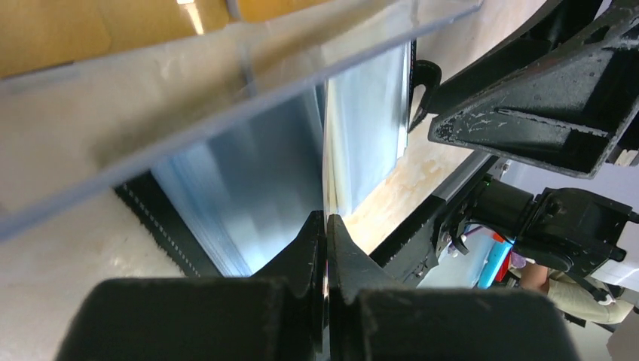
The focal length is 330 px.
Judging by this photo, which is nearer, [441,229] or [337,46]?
[337,46]

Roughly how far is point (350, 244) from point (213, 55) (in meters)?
0.075

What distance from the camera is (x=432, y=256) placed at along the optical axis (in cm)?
39.9

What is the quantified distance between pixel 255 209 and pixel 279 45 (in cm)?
6.8

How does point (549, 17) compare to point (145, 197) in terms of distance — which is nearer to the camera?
point (145, 197)

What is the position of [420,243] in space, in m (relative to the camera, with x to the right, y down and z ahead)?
(0.105, 0.069, 0.355)

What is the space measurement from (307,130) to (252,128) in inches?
1.17

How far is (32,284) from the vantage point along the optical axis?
0.307 feet

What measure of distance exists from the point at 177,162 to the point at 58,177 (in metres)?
0.031

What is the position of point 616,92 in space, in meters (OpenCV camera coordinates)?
(0.131, -0.040, 0.145)

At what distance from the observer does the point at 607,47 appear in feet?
0.436

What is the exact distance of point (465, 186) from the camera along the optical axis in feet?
1.289

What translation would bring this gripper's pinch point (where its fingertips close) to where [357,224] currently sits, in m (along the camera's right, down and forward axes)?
(0.023, 0.012, 0.082)

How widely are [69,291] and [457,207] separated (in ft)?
1.203

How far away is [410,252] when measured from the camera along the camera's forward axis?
341 millimetres

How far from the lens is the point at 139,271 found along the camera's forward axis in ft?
0.386

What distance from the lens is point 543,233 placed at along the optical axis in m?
0.343

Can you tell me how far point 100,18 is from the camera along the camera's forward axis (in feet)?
0.222

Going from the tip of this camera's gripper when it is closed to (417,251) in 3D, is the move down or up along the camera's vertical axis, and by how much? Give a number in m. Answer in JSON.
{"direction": "down", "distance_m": 0.059}

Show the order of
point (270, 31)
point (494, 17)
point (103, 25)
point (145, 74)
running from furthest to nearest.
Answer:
1. point (494, 17)
2. point (270, 31)
3. point (145, 74)
4. point (103, 25)

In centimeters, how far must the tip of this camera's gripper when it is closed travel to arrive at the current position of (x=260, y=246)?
3.4

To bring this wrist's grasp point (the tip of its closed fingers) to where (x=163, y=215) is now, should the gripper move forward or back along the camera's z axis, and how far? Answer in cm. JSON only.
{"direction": "back", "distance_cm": 3.6}

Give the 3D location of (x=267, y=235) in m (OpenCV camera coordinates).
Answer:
(-0.028, 0.026, 0.156)

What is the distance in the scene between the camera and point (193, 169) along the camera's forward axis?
0.112m

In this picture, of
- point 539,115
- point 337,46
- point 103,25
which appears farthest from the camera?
point 539,115

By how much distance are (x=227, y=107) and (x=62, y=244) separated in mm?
65

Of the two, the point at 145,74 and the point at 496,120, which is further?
the point at 496,120
